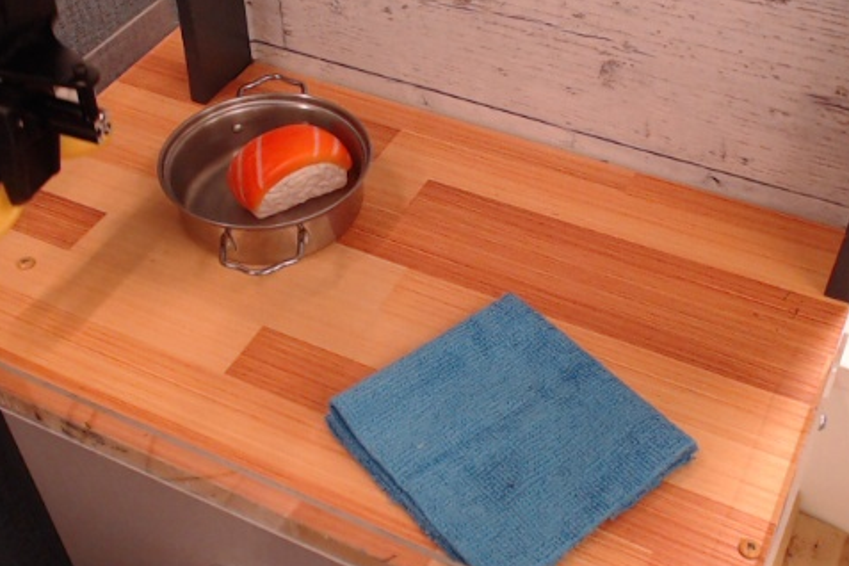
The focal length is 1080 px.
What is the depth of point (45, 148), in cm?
44.8
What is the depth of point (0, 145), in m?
0.42
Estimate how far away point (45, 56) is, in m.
0.41
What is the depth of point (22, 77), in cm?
39.9
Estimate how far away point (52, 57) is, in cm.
40.7
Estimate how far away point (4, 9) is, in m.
0.40
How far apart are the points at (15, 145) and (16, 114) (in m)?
0.01
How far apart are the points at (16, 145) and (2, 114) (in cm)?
1.4
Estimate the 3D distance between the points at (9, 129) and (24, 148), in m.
0.01
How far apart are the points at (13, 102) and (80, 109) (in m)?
0.03
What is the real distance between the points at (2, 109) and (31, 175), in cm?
3.2
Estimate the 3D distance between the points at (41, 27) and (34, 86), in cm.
2.5
